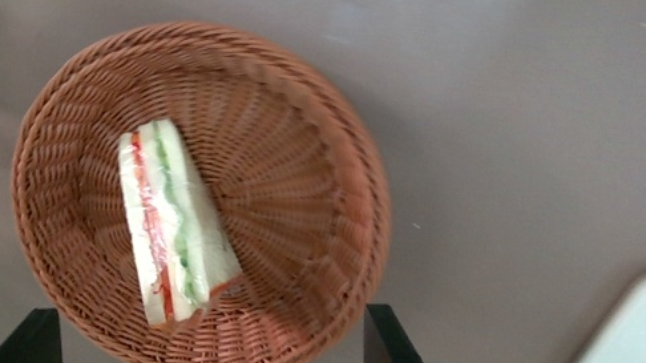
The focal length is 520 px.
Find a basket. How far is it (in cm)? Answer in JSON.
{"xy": [338, 185], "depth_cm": 41.1}
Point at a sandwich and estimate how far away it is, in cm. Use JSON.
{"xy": [170, 225], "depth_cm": 35.8}
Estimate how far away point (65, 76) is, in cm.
38.2
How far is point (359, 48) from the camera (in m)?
0.403
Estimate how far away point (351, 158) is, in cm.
36.9
